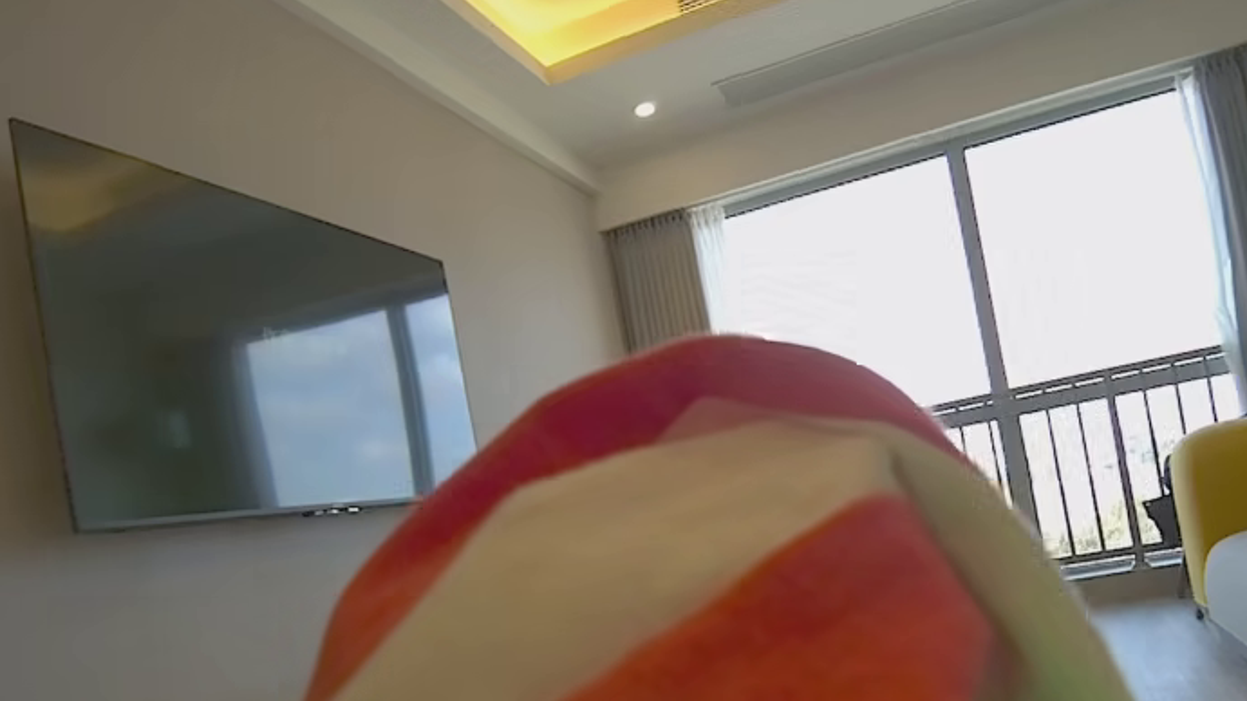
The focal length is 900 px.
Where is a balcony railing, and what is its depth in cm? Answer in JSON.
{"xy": [1067, 439], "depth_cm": 332.5}
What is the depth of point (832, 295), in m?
3.58
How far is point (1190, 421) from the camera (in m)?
3.19
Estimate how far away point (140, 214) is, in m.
1.65
